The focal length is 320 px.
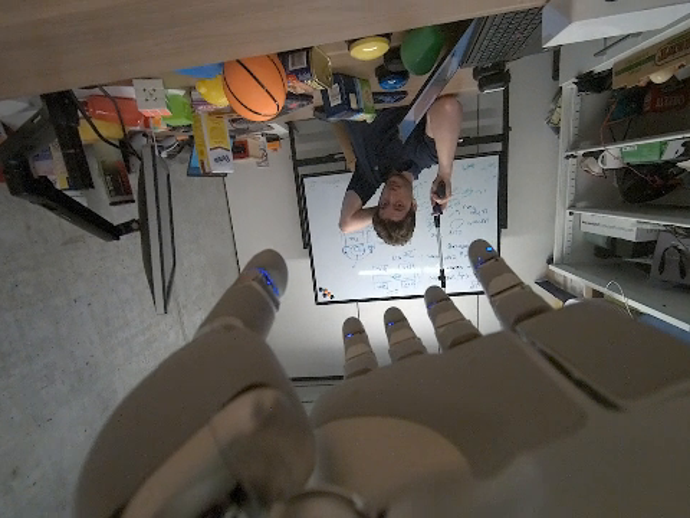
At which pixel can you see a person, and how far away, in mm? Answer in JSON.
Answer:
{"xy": [393, 180], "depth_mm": 1434}

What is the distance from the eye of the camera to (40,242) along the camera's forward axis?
1028 mm

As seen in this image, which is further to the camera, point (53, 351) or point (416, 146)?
point (416, 146)

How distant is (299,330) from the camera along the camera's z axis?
2473 mm

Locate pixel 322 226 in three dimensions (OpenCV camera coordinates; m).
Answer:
(-0.141, -0.184, 2.034)

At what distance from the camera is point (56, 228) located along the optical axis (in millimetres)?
1085

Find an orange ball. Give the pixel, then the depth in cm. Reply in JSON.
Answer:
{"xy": [253, 88], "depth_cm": 54.9}

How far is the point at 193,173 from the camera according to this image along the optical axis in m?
1.554

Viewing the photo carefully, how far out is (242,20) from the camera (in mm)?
378

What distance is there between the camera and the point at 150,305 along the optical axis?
58.57 inches

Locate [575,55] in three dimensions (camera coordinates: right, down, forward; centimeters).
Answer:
(122.1, -98.4, 174.0)

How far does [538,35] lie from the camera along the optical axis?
65.5cm

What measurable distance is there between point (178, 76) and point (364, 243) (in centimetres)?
145.0

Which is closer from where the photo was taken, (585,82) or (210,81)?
(210,81)

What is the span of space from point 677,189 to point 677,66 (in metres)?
0.675

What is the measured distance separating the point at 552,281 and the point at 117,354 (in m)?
2.466

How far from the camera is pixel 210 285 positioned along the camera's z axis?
6.632ft

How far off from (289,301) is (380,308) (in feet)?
2.276

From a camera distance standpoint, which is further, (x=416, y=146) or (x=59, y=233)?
(x=416, y=146)
